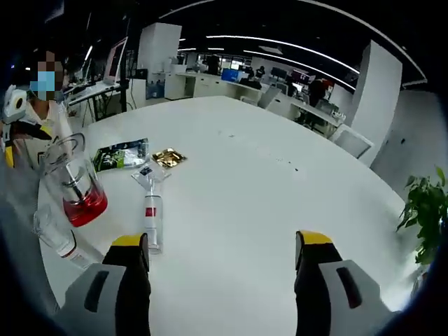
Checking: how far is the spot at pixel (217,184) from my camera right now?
0.29 metres

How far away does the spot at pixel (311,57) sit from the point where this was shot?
3.32 metres

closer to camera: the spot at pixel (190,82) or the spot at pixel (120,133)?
the spot at pixel (120,133)

